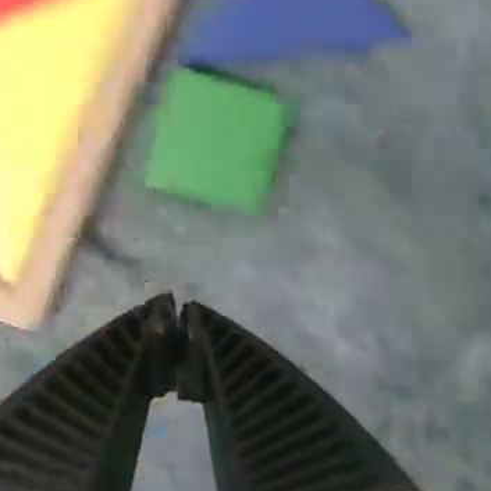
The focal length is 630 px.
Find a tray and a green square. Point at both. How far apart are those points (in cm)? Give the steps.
Tray: at (59, 259), depth ≈ 18.3 cm
Green square: at (217, 139), depth ≈ 17.9 cm
Gap in the image plane ≈ 5.7 cm
Depth gap = 18.3 − 17.9 = 0.4 cm
Straight-line distance = √(gap in the image plane² + depth gap²) = √(5.7² + 0.4²) = 5.7 cm
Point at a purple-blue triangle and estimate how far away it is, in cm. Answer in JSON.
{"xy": [292, 2], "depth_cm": 17.2}
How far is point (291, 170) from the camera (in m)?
0.19
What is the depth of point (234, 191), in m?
0.18
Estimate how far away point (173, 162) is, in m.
0.18
